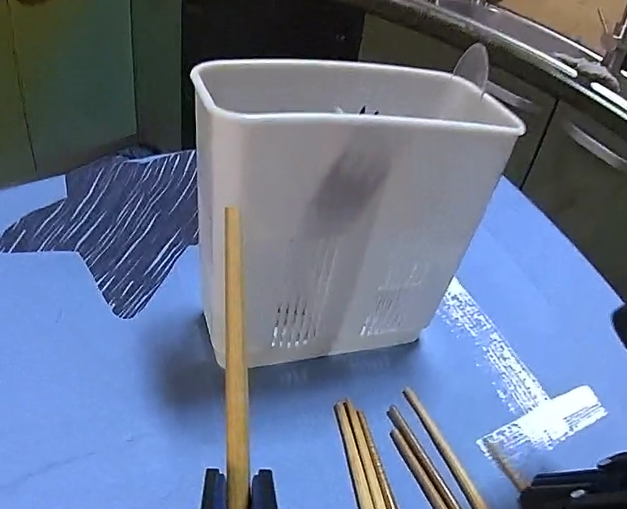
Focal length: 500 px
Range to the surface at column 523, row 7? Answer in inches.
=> Approx. 43.4 in.
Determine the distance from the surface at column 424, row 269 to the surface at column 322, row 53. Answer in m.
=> Approx. 0.894 m.
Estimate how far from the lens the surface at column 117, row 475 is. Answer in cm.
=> Approx. 21.5 cm.
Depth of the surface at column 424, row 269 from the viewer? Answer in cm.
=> Approx. 26.1 cm.
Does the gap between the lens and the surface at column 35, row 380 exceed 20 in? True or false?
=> False.
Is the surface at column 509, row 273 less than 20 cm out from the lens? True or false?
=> False.
